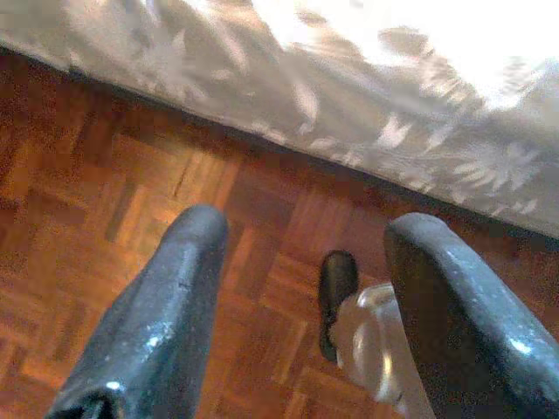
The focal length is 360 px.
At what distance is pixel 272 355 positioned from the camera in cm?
67.3

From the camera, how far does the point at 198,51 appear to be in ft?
1.022

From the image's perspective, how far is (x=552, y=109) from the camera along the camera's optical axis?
0.890ft

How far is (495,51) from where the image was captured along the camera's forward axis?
0.866 ft

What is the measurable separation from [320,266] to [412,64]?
46.0 cm

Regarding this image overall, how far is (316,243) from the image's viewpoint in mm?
679

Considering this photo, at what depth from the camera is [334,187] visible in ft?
2.220

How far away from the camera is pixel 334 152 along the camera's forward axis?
39.3cm

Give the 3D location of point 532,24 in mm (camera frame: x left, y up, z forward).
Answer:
(-190, 138, 260)

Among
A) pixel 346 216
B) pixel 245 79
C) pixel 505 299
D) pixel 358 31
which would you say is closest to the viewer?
pixel 505 299

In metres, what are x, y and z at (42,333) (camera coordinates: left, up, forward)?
(0.471, -0.247, 0.695)

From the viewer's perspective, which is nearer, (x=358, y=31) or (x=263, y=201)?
(x=358, y=31)

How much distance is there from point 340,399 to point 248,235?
14.12 inches

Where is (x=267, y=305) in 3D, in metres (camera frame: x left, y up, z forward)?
(0.023, -0.187, 0.678)

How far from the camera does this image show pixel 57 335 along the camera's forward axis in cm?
69.3

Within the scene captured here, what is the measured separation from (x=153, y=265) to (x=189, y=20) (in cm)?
28.9

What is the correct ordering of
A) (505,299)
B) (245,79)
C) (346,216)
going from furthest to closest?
(346,216) > (245,79) > (505,299)

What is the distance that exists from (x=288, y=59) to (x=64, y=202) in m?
0.615

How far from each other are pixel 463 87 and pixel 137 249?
0.618 meters

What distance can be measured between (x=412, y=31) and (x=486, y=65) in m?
0.062

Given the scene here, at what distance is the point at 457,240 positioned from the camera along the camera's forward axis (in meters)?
0.080

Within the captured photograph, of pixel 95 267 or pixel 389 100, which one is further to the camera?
pixel 95 267

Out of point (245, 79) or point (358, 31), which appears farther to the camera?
point (245, 79)
